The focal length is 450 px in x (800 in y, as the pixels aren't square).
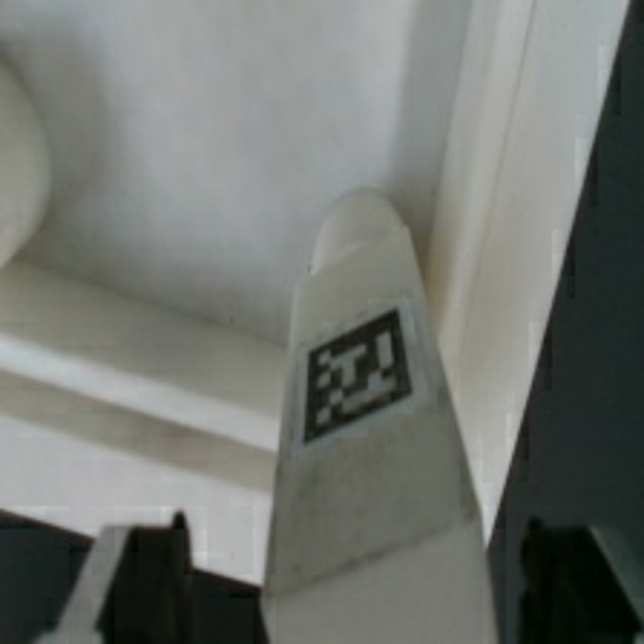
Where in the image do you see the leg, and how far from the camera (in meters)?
(357, 403), 0.077 meters

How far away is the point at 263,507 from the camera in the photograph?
0.441ft

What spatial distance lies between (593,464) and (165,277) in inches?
6.01

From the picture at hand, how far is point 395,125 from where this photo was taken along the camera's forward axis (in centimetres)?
13.4

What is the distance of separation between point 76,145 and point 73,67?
1.3 centimetres

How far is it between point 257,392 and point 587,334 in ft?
0.357

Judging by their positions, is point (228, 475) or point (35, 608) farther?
point (35, 608)

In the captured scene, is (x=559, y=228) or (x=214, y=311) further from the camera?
(x=214, y=311)

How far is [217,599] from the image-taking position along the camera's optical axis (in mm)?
182

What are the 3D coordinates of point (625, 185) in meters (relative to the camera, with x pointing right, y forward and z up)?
(0.091, 0.139, 0.023)

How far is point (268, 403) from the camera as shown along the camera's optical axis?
0.131m

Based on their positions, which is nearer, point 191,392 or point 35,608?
point 191,392

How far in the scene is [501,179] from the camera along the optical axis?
0.362ft

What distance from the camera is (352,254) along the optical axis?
115 millimetres

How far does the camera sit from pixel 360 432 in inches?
2.84

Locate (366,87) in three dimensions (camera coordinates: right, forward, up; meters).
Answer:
(0.012, 0.131, 0.037)

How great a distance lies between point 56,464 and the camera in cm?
13.3

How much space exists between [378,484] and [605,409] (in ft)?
0.424
